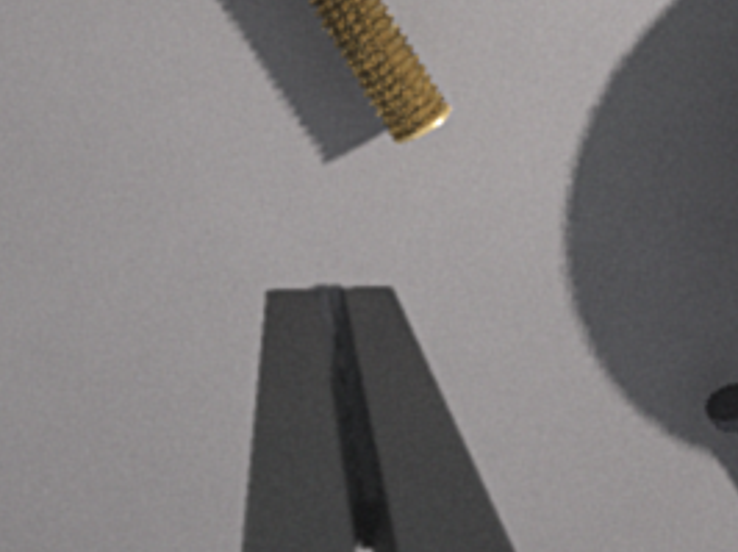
Across and up/down, how far is the spot at pixel (59, 400) from where the TCP is pointing? I need it in inches. left 2.4 in, then down 3.4 in
To aim straight at the spot at pixel (570, 9), how far up or down in the end effector's frame should the gripper travel? I need it in inches. up 0.3 in
how much further forward from the fingertips to the spot at pixel (59, 400)
I need it in inches. about 2.9 in
Still short of the spot at pixel (570, 9) after the jaws advance 6 in straight ahead? Yes or no? no
